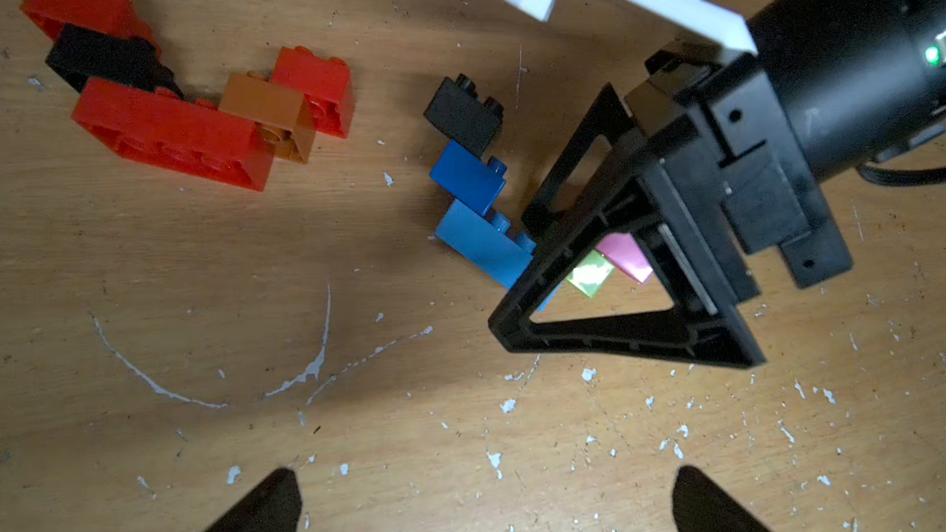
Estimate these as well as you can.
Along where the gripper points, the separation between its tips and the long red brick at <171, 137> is 10.6 centimeters.
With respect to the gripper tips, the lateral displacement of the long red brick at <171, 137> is 12.9 centimeters to the left.
